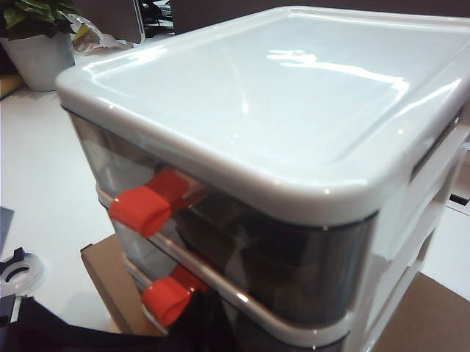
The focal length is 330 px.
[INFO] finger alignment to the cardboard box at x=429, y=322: 12.3 centimetres to the right, 10.1 centimetres down
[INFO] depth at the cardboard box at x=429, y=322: 20.3 centimetres
